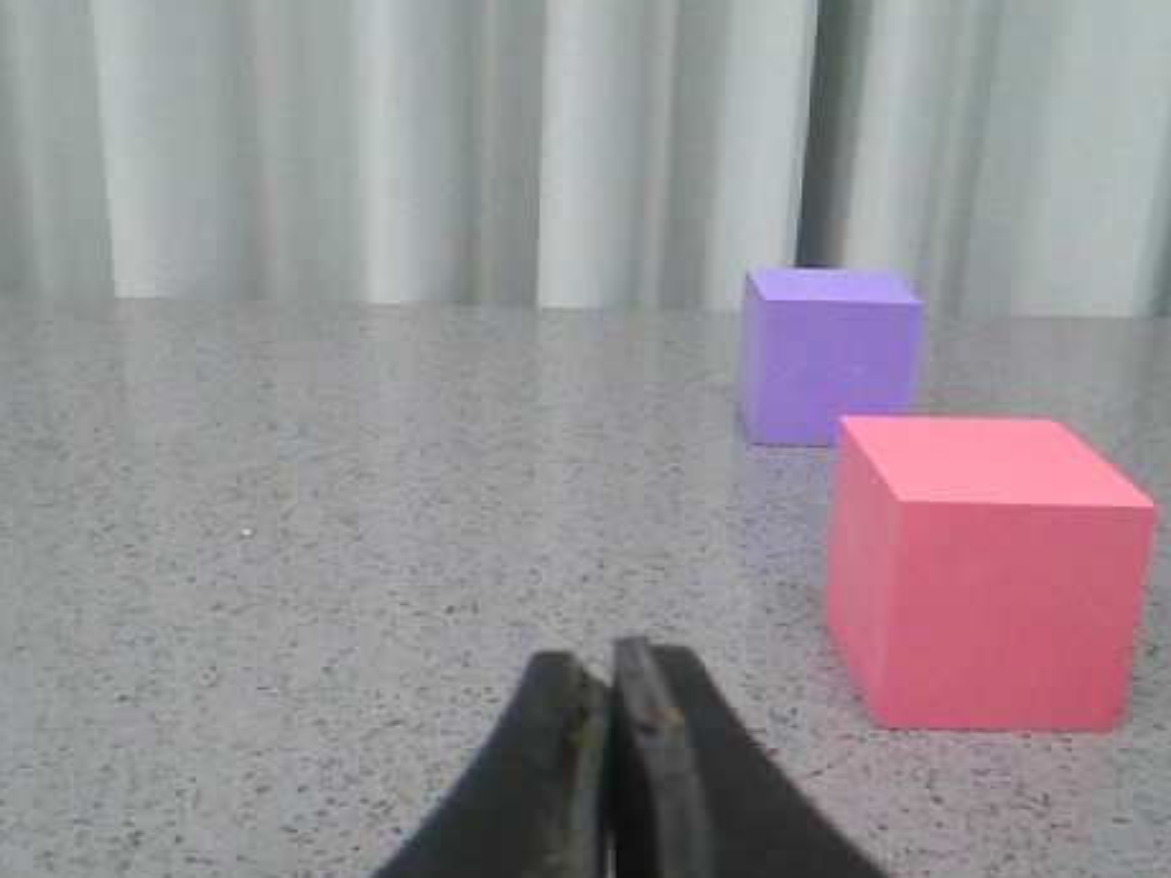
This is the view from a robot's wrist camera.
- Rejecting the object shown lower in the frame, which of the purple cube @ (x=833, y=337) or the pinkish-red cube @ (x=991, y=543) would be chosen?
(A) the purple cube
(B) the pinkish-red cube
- (A)
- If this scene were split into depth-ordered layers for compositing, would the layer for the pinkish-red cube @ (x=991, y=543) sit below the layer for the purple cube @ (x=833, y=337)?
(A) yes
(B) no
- (B)
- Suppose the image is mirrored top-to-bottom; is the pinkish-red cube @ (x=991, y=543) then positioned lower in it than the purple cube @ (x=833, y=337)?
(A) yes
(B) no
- (B)
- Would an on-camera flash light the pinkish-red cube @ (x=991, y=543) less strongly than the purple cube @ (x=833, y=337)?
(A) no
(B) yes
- (A)
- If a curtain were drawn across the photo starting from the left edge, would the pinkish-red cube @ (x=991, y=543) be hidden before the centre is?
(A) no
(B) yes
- (A)
